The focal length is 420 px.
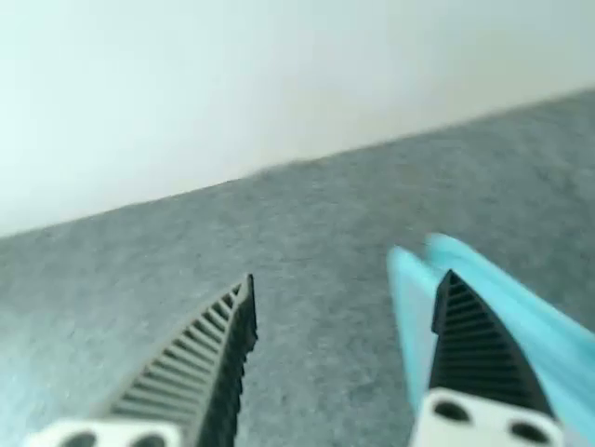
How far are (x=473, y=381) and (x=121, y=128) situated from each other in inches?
14.46

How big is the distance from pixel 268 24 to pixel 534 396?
0.316m

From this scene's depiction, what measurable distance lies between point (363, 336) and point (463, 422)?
268 mm

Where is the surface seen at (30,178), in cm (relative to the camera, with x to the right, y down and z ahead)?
(-25.8, -4.7, 40.8)

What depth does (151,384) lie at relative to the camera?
85 mm

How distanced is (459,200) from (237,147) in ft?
0.699

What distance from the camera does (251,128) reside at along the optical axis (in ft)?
1.290

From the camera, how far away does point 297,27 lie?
13.02 inches

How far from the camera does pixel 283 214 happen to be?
39.2cm

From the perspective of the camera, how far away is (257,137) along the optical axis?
40.0 cm

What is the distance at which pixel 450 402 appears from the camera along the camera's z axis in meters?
0.076

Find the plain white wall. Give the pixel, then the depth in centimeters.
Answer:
(280, 75), 36.0 centimeters

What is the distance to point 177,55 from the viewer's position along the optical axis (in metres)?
0.329

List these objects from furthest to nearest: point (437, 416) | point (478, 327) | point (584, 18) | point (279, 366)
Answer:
point (584, 18) > point (279, 366) > point (478, 327) > point (437, 416)

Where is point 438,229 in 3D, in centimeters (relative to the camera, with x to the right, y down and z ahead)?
(12.5, 0.3, 37.1)

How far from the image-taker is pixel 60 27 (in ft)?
0.965

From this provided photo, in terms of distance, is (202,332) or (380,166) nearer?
(202,332)
